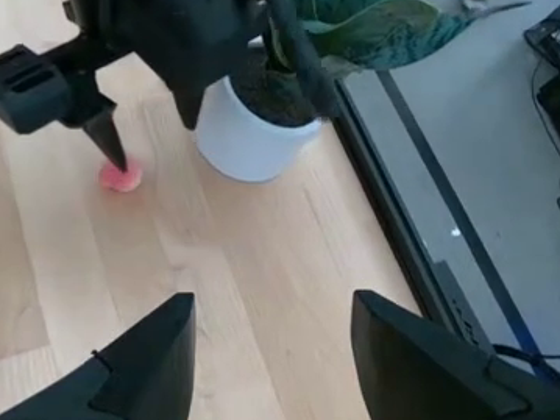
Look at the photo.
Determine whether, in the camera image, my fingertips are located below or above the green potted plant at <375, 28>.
below
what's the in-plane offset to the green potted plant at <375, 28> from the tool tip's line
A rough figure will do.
right: 7cm and up: 6cm
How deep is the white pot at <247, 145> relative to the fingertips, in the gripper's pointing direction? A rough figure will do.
29cm
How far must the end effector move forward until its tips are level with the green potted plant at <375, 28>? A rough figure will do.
18cm
